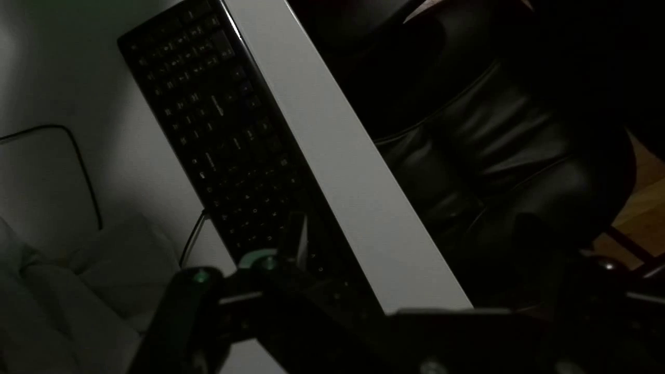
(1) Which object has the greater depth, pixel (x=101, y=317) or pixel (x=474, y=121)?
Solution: pixel (x=474, y=121)
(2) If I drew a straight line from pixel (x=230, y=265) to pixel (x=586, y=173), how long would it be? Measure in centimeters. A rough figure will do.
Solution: roughly 62 cm
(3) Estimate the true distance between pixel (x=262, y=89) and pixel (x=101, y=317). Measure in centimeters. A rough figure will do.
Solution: roughly 36 cm
